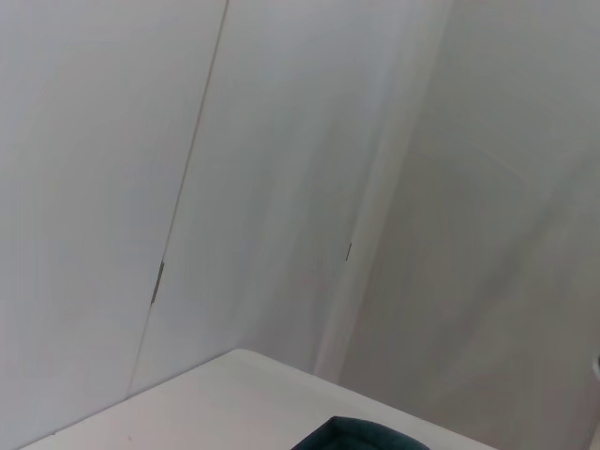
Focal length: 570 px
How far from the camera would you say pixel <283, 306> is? 37.2in
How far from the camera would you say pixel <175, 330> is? 24.5in
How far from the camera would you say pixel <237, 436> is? 22.0in
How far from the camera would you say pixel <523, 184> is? 59.2in
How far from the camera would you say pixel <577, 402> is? 57.6in
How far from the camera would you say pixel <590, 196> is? 57.3in
